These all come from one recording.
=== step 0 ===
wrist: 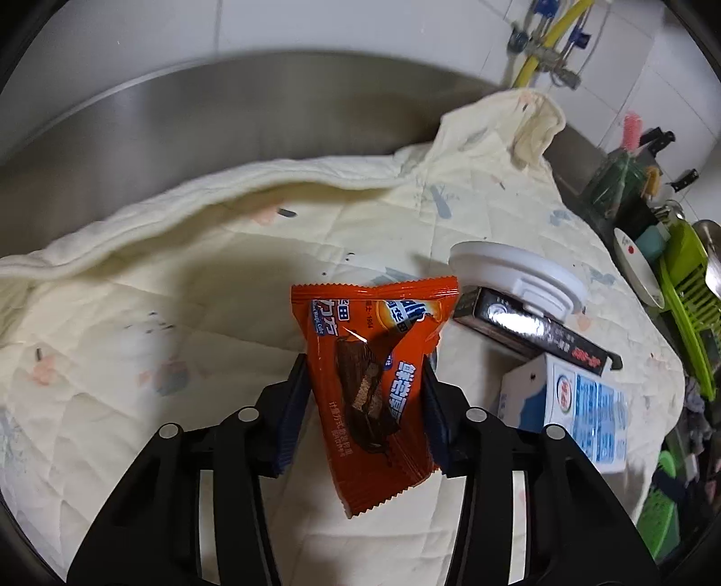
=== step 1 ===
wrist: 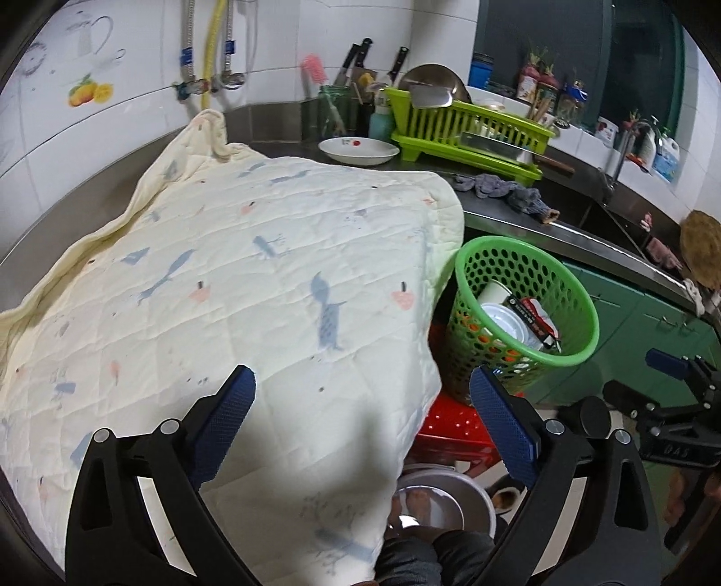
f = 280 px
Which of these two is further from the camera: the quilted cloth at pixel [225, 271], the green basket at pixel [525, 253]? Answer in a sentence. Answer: The green basket is the more distant one.
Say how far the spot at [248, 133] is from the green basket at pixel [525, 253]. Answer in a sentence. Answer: They're about 79.2 cm apart.
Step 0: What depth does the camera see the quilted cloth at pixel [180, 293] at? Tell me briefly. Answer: Estimated at 13.9 cm.
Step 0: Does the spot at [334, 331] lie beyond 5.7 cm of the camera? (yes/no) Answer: yes
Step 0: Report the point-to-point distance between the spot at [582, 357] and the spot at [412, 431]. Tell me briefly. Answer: roughly 12.2 cm
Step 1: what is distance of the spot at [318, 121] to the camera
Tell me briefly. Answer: Depth: 70.5 cm.
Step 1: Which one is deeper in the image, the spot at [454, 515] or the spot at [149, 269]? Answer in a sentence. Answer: I'd go with the spot at [454, 515].
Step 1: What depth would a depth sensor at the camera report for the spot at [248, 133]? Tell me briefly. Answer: Looks like 68.4 cm.
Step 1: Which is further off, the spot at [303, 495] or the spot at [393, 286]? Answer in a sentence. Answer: It's the spot at [393, 286].
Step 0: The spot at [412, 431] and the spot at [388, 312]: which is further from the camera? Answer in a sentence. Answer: My answer is the spot at [388, 312].
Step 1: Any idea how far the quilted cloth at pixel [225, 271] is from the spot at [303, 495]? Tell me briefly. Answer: Best guess: 23.9 cm.
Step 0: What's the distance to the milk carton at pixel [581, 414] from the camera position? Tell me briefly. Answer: Depth: 10.9 cm.
